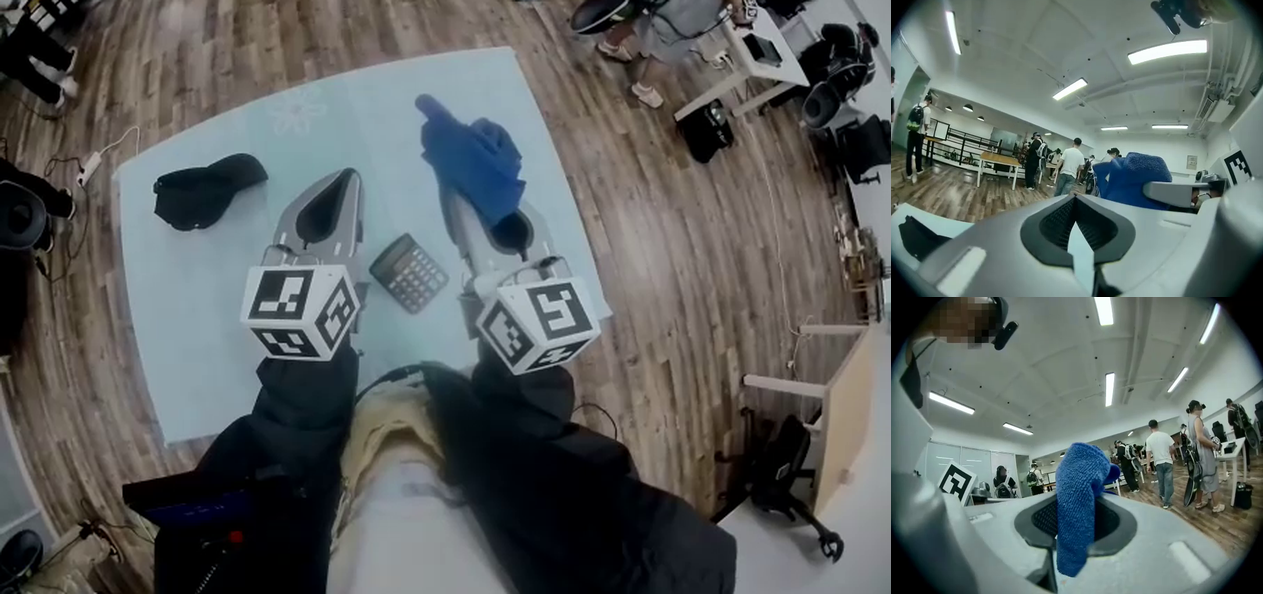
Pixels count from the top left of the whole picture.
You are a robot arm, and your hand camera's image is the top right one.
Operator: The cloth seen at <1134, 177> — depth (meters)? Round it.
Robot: 0.13 m
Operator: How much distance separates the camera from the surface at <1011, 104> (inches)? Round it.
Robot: 104 in
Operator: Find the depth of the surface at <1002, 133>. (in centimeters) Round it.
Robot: 559 cm
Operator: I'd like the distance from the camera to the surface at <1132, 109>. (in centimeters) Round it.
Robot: 309 cm
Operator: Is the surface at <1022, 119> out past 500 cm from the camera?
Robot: no
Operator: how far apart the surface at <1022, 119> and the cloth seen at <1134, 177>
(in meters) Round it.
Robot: 3.69 m
